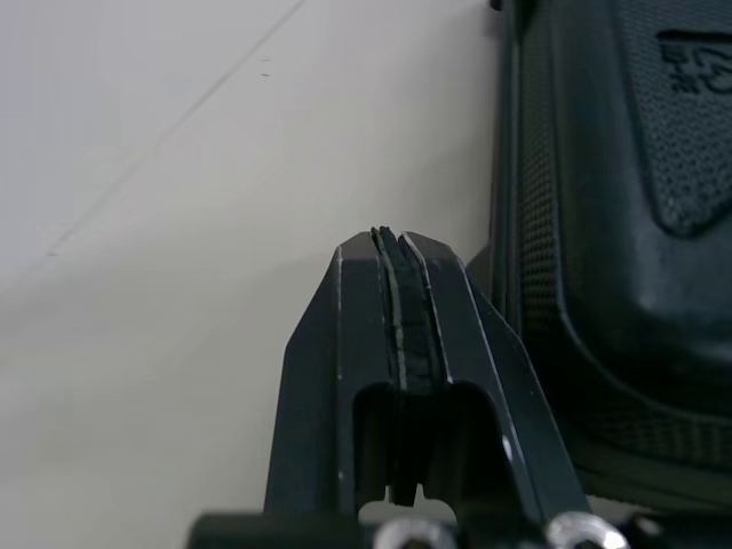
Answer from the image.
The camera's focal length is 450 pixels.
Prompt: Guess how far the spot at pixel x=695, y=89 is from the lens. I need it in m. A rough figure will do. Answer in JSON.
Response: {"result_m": 0.09}

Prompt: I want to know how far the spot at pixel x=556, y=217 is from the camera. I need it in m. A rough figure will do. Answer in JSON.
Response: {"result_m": 0.08}

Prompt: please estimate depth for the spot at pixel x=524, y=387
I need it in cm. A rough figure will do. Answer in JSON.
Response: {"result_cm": 6}

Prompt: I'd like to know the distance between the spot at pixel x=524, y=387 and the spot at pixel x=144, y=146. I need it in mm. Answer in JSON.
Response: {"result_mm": 148}

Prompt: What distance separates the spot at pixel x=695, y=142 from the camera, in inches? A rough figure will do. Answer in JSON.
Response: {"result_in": 3}

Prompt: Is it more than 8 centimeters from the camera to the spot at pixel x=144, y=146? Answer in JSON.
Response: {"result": true}

